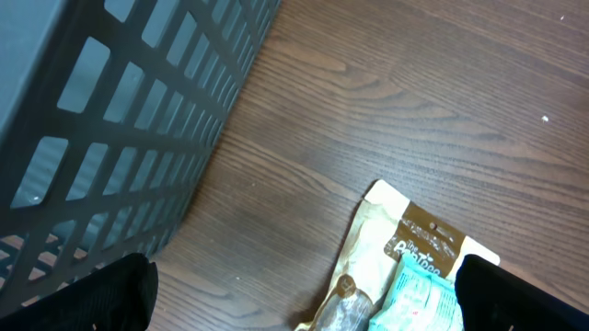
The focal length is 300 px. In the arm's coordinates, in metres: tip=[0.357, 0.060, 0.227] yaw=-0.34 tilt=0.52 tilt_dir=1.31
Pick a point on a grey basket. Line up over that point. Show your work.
Grey basket: pixel (78, 215)
Where the gripper would land: (304, 209)
Gap right in the picture ≈ -0.106 m
Gap up in the picture ≈ 0.012 m
Picture right, in the arm's axes = (cos(yaw), sin(yaw)) = (cos(-0.34), sin(-0.34)) = (0.943, -0.333)
Picture up, in the arm's axes = (-sin(yaw), cos(yaw)) = (0.333, 0.943)
Move = gap right * picture right + gap up * picture up = -0.106 * (0.943, -0.333) + 0.012 * (0.333, 0.943) = (-0.096, 0.047) m
New position = tip + move = (0.357, 0.060) + (-0.096, 0.047) = (0.261, 0.107) m
Distance to move = sqrt((-0.096)^2 + 0.047^2) = 0.107 m
Already lined up (within 0.02 m)? 0.107 >= 0.02, so no
